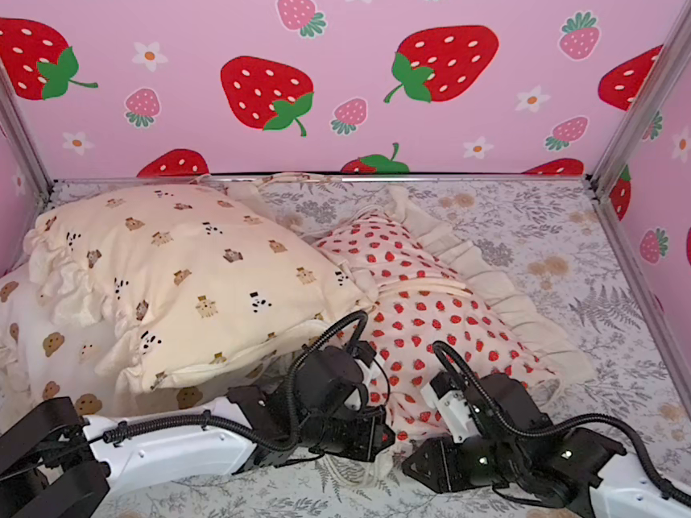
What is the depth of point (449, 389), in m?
0.776
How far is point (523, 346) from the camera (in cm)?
96.5
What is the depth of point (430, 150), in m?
1.248
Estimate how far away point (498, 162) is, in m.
1.280
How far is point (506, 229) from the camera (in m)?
1.165
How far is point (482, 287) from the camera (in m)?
1.062
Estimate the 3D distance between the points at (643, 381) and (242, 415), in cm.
72.1
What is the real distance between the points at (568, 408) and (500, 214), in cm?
41.5
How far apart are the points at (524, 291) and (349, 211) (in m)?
0.367
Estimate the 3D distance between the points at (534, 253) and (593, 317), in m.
0.160
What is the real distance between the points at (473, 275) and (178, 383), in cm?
60.0
